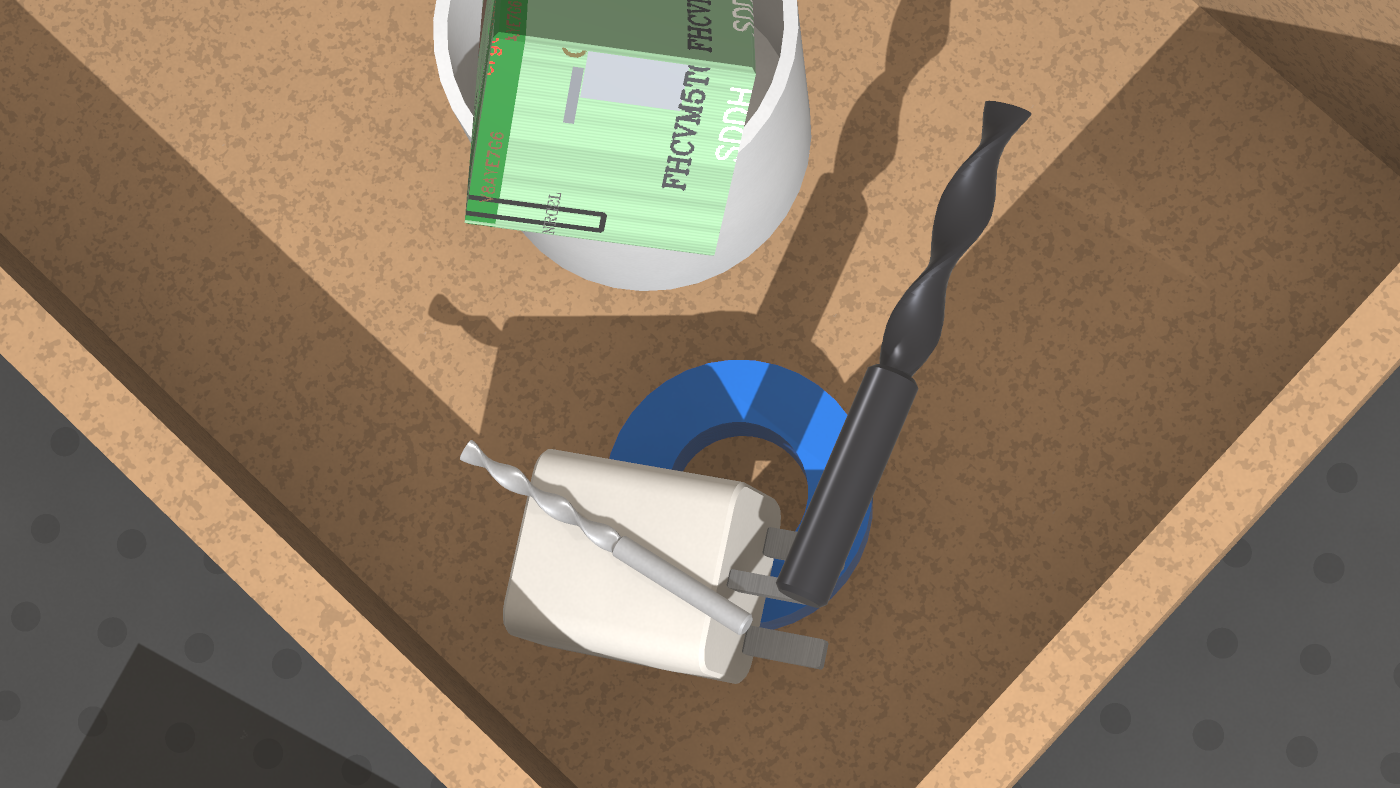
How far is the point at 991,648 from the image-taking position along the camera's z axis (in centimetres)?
66.3

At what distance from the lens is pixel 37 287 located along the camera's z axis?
24.43 inches

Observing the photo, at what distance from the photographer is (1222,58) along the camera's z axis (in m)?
0.684

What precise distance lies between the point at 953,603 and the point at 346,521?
14.4 centimetres

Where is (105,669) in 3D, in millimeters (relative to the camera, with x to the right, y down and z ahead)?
(-140, 65, 679)

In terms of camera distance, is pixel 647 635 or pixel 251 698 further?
pixel 251 698

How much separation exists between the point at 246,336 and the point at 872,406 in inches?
6.66

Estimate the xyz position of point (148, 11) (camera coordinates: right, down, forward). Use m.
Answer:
(-0.135, -0.094, 0.706)

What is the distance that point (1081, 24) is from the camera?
2.259 ft

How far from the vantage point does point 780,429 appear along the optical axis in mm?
656

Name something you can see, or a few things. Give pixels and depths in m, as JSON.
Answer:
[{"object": "plug", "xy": [626, 603], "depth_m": 0.612}]

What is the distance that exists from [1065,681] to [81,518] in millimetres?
260

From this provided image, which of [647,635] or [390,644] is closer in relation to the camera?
[390,644]

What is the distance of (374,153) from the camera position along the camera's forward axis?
69.5 centimetres

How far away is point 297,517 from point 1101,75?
218mm

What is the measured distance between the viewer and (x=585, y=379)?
68.1 centimetres

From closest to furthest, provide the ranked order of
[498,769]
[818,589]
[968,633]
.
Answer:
[498,769] < [818,589] < [968,633]

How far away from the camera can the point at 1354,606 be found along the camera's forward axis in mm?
662
